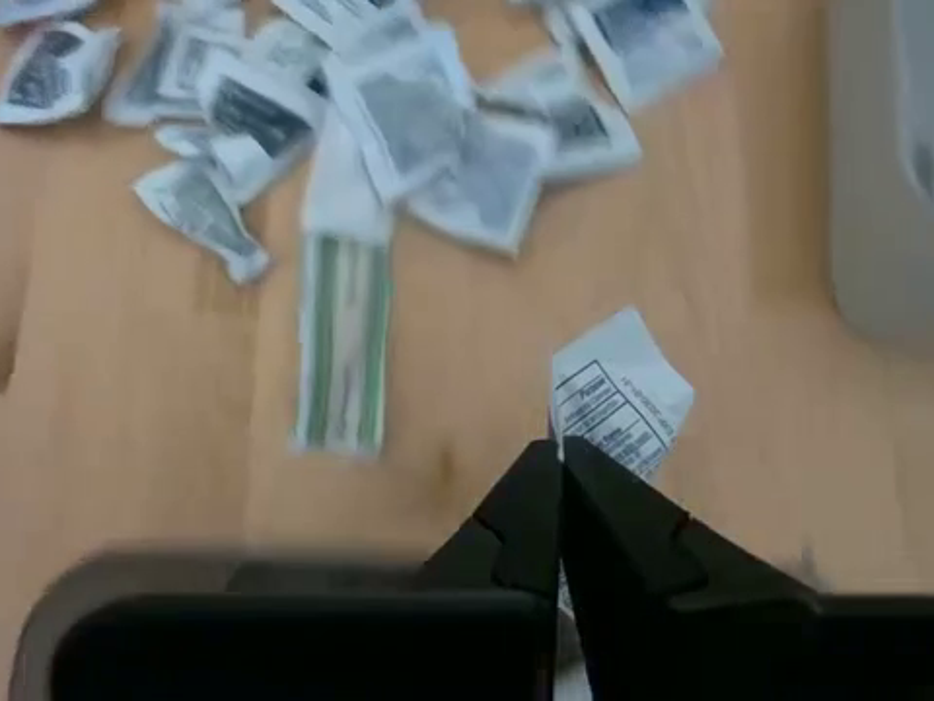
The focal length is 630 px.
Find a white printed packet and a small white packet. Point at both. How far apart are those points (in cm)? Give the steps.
White printed packet: pixel (263, 110), depth ~ 24.4 cm
Small white packet: pixel (479, 201), depth ~ 23.7 cm
Offset across the image ~ 9.2 cm
Depth offset = 24.4 - 23.7 = 0.7 cm
Distance = sqrt(offset across the image**2 + depth offset**2) = sqrt(9.2**2 + 0.7**2) = 9.2 cm
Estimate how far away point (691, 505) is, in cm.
22.1
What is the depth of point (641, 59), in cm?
25.1
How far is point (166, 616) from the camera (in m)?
0.035
